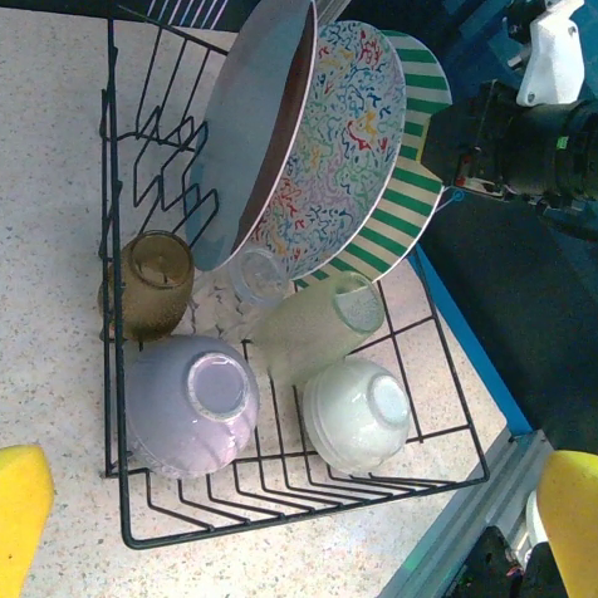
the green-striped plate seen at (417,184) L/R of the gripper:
right
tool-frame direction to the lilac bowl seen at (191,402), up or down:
down
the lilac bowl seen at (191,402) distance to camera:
0.342 meters
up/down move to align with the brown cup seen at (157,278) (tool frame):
down by 0.077 meters
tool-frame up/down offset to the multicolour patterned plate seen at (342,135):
up by 0.003 meters
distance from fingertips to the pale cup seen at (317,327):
0.328 meters
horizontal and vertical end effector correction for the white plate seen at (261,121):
left by 0.026 meters; up by 0.020 meters
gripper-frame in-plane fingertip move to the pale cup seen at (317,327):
right by 0.021 meters; down by 0.142 meters
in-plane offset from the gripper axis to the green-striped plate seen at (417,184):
right by 0.106 meters; down by 0.032 meters
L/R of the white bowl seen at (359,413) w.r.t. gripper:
right
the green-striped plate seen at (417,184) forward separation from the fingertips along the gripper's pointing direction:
0.351 meters
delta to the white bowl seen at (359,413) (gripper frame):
right by 0.061 meters; down by 0.222 meters; forward by 0.277 meters
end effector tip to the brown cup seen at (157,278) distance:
0.282 meters
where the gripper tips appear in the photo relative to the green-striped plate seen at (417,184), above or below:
below
